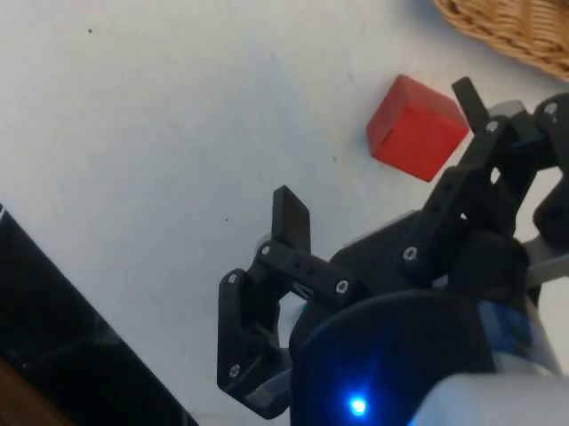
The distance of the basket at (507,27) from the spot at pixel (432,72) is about 0.076 metres.
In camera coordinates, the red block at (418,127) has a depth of 0.366 metres.
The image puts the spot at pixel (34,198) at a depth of 0.475 metres.
